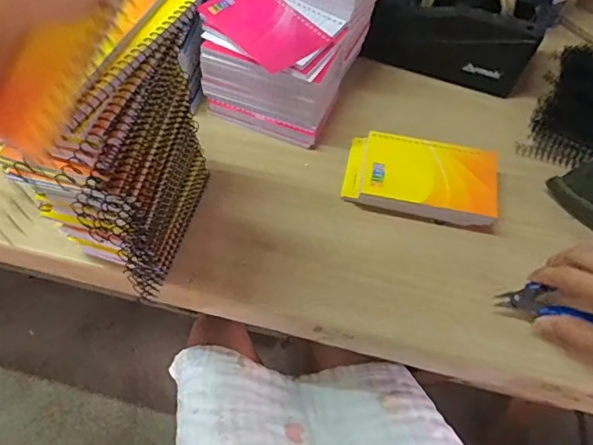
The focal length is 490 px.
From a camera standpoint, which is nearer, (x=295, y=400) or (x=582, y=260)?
(x=582, y=260)

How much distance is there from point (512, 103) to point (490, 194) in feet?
0.539

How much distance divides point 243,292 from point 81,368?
1055mm

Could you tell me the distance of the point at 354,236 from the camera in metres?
0.518

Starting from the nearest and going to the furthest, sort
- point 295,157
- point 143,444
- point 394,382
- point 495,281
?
1. point 495,281
2. point 295,157
3. point 394,382
4. point 143,444

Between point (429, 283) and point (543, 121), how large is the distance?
0.859ft

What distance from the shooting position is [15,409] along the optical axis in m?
1.262

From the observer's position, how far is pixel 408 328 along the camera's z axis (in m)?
0.478

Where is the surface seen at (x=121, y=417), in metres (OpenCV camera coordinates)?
(-0.464, 0.511, 1.266)

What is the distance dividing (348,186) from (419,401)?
28.7cm

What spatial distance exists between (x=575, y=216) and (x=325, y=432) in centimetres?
36.9

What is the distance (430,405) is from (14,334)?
1.206m

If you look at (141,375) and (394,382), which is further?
(141,375)

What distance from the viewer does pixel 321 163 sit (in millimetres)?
562

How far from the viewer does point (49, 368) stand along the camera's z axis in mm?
1314

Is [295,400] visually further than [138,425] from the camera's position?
No

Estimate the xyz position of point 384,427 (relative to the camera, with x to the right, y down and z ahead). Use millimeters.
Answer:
(98, 236, 594)

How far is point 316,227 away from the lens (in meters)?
0.520

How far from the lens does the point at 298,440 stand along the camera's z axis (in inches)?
23.58

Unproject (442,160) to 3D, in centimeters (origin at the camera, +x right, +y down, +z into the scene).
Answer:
(14.8, -6.5, 53.3)

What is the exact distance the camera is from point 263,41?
494 mm

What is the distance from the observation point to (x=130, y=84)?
0.298 m

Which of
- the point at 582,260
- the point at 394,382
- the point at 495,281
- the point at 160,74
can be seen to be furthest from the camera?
the point at 394,382
